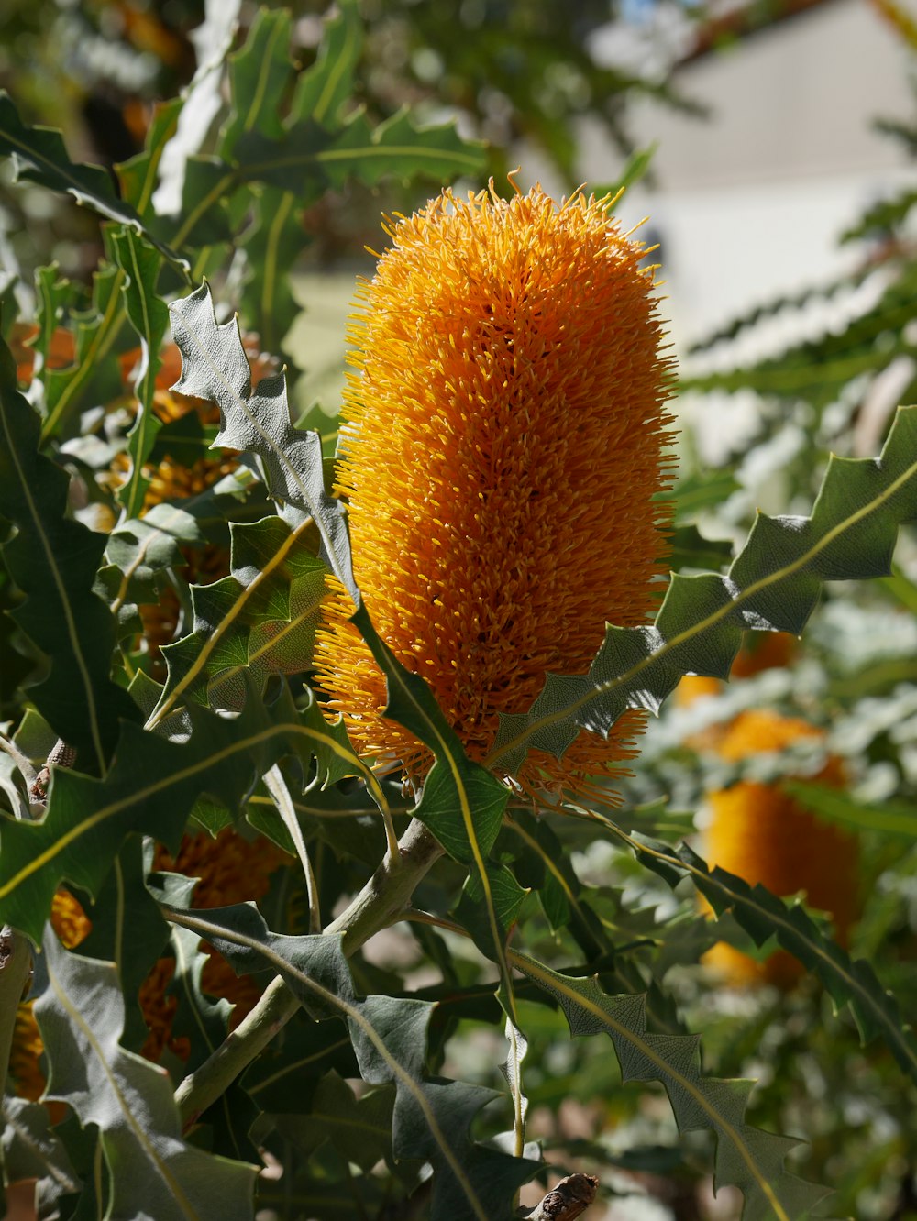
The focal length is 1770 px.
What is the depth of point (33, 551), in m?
0.408
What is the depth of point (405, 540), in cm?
42.3
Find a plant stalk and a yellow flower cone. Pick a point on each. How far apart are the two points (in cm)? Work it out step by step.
Plant stalk: at (280, 996), depth ≈ 41.4 cm
Yellow flower cone: at (497, 471), depth ≈ 41.8 cm
Offset in the image plane ≈ 13.3 cm
Depth offset = 41.8 - 41.4 = 0.4 cm
Distance = √(offset in the image plane² + depth offset²) = √(13.3² + 0.4²) = 13.3 cm
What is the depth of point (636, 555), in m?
0.436
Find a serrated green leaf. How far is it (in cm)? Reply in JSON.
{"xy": [455, 808], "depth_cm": 39.5}
